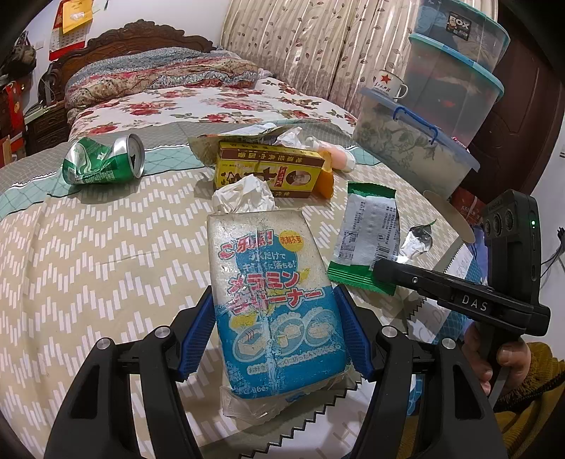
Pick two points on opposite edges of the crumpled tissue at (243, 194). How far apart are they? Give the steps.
Actual span ~ 5.2 cm
Edge pixels: (212, 198), (270, 191)
Span in pixels = sqrt((270 - 212)**2 + (198 - 191)**2) = 58 px
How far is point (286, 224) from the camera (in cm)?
12.5
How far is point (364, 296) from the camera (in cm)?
19.1
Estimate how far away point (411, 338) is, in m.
0.168
